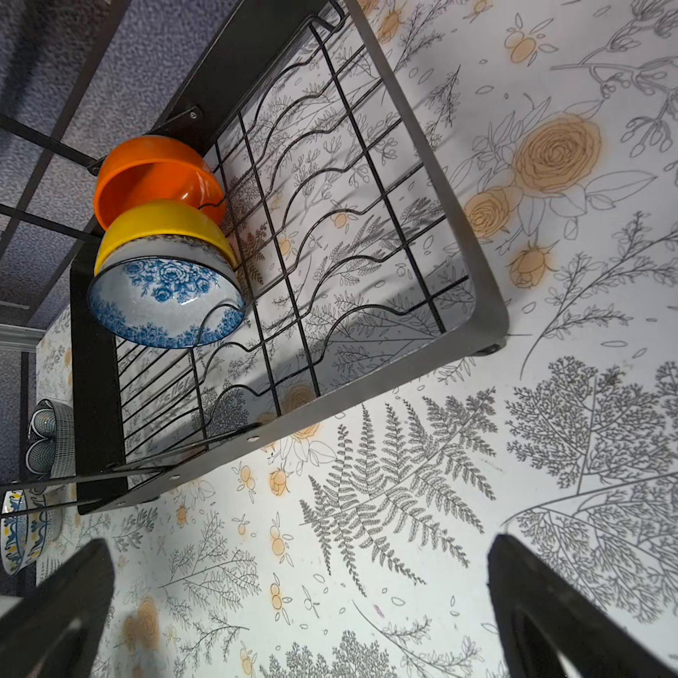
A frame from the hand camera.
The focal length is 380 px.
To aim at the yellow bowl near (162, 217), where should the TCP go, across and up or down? Left 0.102 m, up 0.039 m.
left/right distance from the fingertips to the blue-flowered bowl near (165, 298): Left 0.125 m.
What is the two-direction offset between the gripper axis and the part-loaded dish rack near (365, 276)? Right 0.046 m, up 0.006 m.
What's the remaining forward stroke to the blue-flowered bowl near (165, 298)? Around 0.270 m.
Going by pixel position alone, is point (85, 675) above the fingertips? No.
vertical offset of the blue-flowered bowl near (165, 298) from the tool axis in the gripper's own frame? Down 0.036 m.
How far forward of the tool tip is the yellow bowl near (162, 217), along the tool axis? Around 0.225 m.
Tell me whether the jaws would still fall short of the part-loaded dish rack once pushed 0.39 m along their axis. No.
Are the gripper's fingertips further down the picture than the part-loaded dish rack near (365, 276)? Yes.
